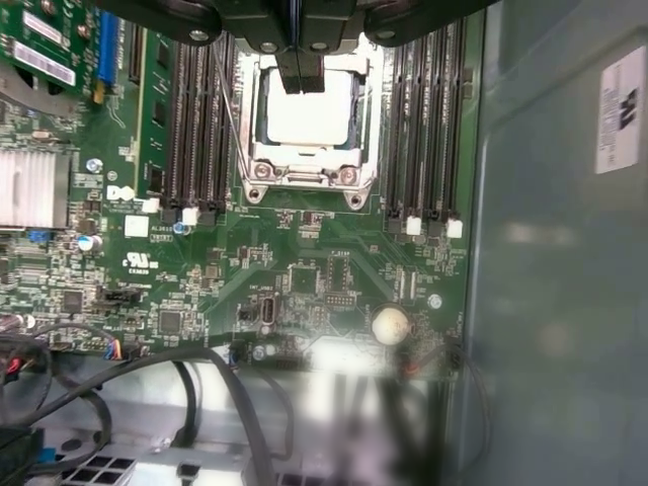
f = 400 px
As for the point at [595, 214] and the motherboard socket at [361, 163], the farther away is the motherboard socket at [361, 163].
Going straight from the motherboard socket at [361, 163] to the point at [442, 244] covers 2.4 inches.
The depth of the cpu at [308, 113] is 8.3 inches.
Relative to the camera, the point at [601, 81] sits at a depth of 4.5 inches.
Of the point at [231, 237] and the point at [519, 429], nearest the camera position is the point at [519, 429].
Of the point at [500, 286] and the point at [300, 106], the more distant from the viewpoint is the point at [300, 106].
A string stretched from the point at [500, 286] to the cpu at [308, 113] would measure 5.0 inches.
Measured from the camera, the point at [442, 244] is 8.6 inches away.
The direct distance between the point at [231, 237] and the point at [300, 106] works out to 3.1 inches.
